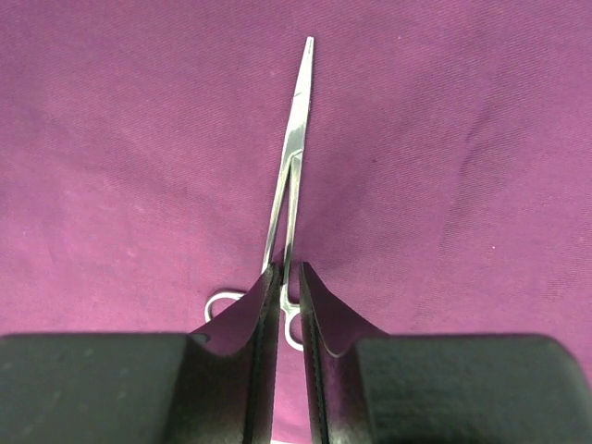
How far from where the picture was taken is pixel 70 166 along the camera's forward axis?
0.447 feet

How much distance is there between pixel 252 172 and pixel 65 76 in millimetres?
72

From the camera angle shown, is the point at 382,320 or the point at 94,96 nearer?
the point at 94,96

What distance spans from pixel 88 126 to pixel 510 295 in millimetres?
179

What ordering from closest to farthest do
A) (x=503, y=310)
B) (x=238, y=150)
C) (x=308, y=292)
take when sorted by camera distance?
1. (x=308, y=292)
2. (x=238, y=150)
3. (x=503, y=310)

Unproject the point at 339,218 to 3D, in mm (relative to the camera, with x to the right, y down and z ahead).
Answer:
(18, -1, 138)

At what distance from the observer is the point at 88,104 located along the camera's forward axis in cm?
12.6

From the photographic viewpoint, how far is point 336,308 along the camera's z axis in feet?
0.31

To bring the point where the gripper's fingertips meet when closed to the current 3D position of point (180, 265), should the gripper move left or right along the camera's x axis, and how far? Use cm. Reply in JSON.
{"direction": "left", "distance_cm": 4.6}

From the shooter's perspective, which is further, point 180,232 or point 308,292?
point 180,232

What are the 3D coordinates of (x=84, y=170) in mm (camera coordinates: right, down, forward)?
(-80, -19, 137)

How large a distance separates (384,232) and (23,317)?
17.6 centimetres

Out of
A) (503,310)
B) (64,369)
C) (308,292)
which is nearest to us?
(64,369)

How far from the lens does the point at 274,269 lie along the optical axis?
0.438 ft

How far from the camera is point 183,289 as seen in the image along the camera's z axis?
6.25 inches

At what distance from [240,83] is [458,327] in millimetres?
135

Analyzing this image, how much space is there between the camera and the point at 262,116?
0.12 meters

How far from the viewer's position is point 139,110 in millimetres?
125

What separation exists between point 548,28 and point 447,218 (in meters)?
0.07

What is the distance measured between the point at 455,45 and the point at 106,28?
111mm

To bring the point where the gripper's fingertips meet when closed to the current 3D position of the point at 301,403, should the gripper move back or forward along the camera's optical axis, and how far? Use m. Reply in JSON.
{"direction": "forward", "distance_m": 0.037}

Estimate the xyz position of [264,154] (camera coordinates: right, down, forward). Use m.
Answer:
(-0.010, -0.024, 0.129)

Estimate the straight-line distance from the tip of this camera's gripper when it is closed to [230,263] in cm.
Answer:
2.5

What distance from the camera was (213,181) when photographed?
0.14m

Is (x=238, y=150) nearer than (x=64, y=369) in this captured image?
No

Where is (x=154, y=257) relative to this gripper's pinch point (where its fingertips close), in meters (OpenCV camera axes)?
(-0.058, -0.004, 0.003)

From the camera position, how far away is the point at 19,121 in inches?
5.12
